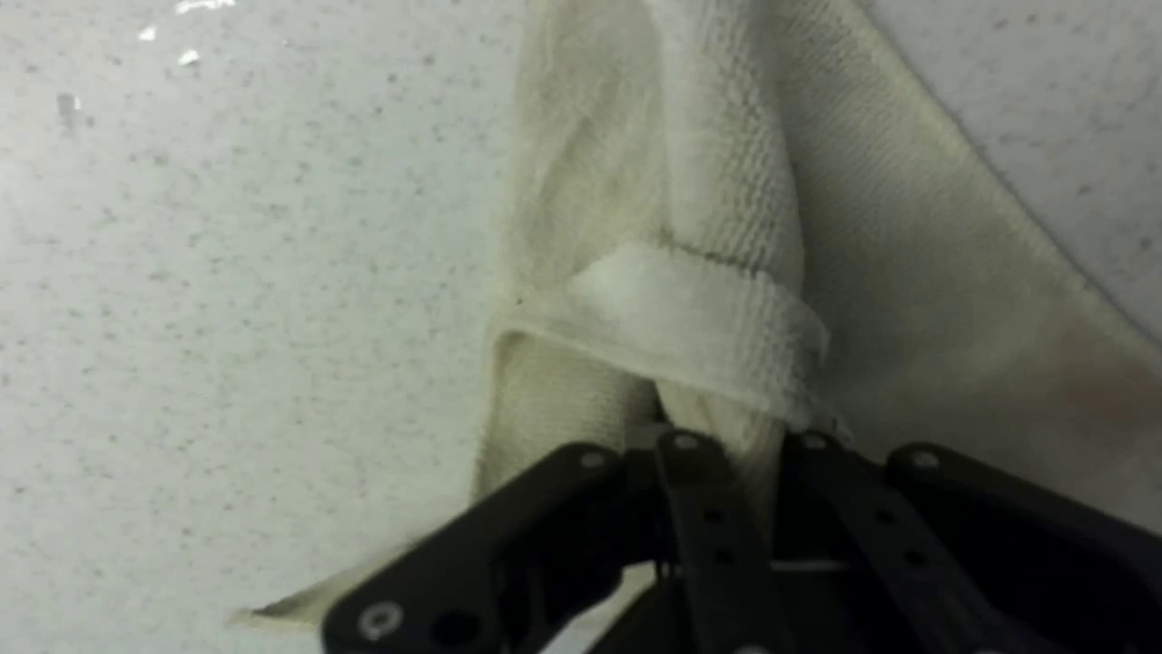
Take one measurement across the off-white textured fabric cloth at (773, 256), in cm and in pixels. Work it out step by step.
Actual size ≈ 13.8 cm
Opposite edges: (501, 246), (1071, 267)
Size in the image = √((1071 − 501)² + (267 − 246)²) = 570 px
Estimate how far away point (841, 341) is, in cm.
16.8
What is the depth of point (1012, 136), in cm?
15.3
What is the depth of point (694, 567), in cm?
8.7
